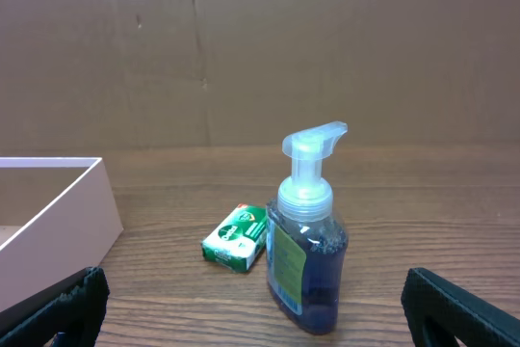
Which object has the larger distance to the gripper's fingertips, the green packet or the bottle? the green packet
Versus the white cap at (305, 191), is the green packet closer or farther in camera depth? farther
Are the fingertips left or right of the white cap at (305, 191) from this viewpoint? left
